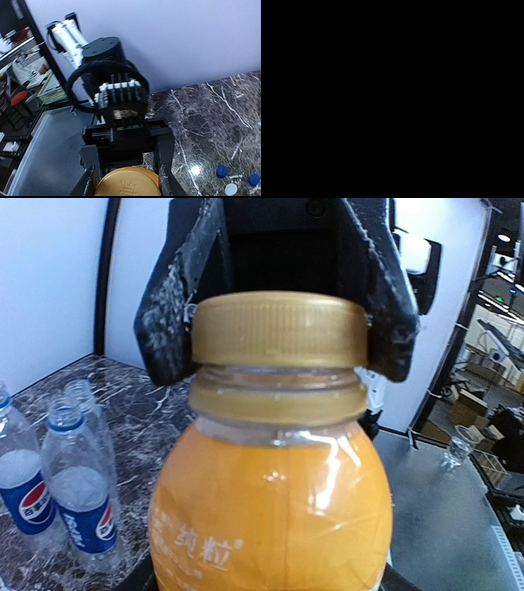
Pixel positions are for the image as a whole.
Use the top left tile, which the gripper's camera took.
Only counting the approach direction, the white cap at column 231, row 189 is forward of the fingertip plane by 3.5 in.
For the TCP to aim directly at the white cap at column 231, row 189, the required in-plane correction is 9.9 in to the right and 9.8 in down.
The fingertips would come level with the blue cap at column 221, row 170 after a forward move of 5.8 in.
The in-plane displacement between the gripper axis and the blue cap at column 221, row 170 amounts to 9.6 in to the right and 9.4 in down.
